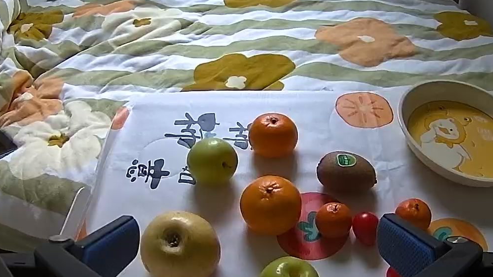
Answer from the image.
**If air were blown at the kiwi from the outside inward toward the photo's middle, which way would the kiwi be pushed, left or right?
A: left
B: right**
A

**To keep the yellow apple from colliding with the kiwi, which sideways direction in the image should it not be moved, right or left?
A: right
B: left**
A

